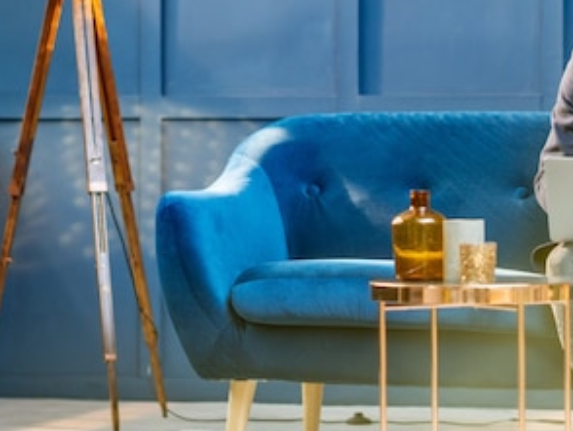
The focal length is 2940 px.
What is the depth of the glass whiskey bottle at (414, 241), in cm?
541.5
